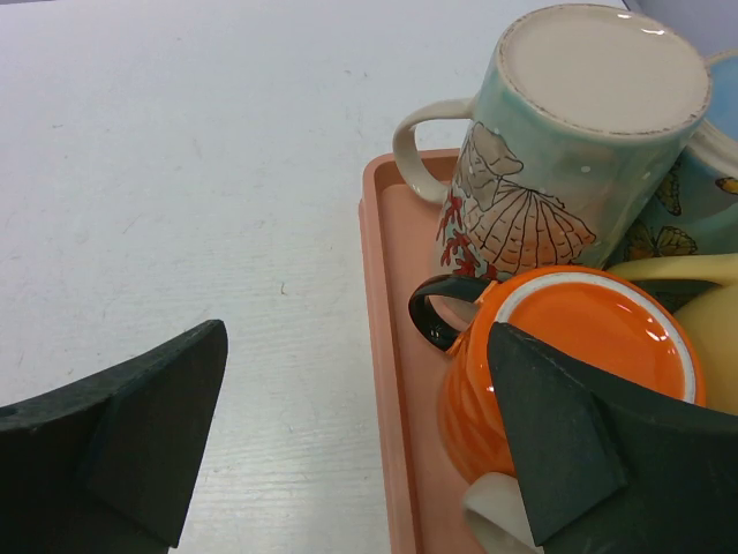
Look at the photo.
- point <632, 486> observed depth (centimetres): 7
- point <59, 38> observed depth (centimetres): 45
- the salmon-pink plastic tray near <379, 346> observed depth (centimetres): 24
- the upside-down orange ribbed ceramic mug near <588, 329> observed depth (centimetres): 17
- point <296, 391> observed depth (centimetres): 26
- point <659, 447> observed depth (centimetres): 6
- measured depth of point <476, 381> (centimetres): 16
